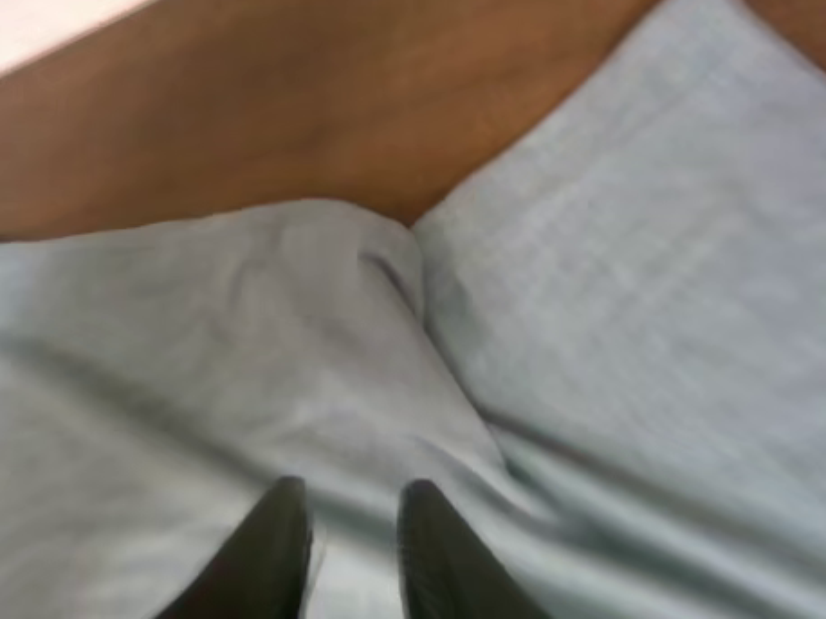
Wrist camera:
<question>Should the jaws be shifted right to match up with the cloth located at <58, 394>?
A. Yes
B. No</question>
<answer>B</answer>
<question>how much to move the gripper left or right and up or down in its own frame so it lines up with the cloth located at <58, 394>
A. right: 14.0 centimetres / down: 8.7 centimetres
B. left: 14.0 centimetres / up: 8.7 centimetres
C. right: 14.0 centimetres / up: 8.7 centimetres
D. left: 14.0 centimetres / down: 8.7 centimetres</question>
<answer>D</answer>
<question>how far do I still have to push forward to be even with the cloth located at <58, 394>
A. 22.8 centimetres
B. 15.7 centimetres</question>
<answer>B</answer>
